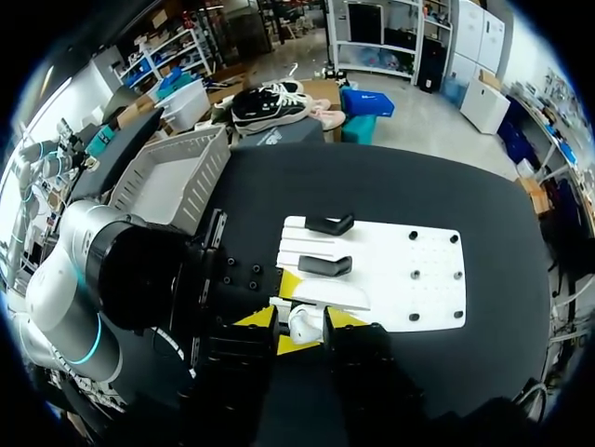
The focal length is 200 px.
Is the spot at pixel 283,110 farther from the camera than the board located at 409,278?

Yes.

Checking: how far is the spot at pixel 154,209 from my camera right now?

15.4 inches.

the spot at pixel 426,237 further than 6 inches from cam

Yes.

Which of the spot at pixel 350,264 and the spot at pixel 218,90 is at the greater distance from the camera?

The spot at pixel 218,90.

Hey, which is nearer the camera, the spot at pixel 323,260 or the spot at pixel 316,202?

The spot at pixel 323,260.

